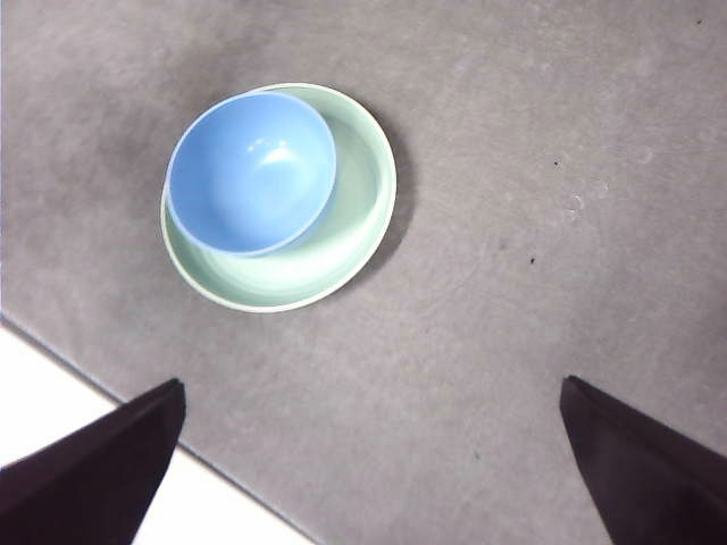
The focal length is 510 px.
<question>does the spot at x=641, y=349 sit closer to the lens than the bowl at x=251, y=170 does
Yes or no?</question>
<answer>Yes</answer>
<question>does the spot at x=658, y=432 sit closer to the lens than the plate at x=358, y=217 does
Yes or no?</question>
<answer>Yes</answer>
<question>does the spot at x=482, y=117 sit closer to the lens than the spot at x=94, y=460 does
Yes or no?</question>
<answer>No</answer>
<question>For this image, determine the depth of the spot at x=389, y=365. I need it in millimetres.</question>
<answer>389 mm</answer>
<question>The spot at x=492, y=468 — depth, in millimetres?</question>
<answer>359 mm</answer>
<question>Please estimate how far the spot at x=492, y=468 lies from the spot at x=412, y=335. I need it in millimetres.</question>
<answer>108 mm</answer>
